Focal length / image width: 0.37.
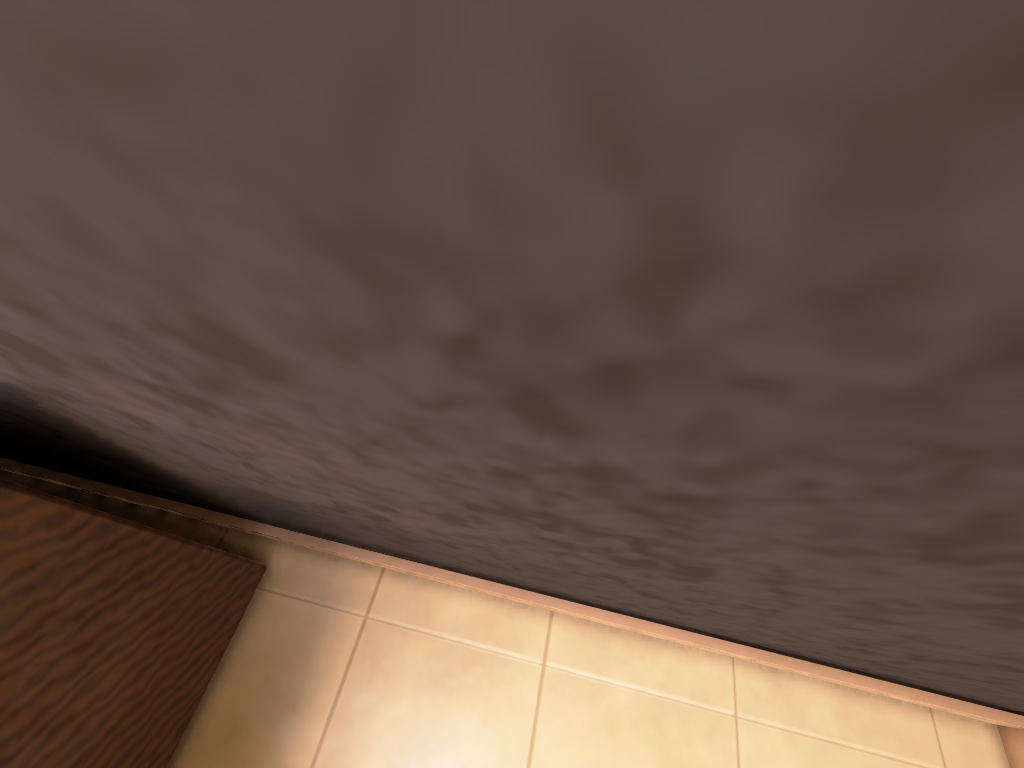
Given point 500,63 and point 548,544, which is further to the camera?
point 548,544

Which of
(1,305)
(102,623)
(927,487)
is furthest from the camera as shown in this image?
(102,623)

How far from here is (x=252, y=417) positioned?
41.7cm

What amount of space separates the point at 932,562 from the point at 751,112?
42.7cm

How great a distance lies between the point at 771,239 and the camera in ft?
0.455

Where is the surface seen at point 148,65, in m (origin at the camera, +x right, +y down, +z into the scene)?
(-0.121, -0.106, 0.136)

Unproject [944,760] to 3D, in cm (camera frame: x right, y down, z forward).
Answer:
(102.5, 89.2, 97.2)

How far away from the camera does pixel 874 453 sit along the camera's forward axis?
0.229 m

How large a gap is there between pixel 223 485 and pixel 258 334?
704 mm

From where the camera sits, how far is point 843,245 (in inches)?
5.32

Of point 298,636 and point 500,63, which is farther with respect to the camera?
point 298,636

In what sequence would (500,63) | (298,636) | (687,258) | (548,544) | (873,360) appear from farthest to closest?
1. (298,636)
2. (548,544)
3. (873,360)
4. (687,258)
5. (500,63)

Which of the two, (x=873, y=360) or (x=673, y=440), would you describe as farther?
(x=673, y=440)

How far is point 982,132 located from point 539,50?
11.4 cm

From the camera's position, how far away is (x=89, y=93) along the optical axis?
0.150 m

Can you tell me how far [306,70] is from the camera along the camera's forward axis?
0.127 meters

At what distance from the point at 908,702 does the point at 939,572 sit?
1.117 metres

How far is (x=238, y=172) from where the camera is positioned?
16.5 centimetres

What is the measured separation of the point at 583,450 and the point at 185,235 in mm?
271

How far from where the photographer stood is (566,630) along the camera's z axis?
1088mm

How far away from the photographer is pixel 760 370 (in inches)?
7.62

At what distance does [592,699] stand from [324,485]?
0.887 m

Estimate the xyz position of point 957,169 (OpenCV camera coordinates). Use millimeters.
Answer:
(120, -58, 111)
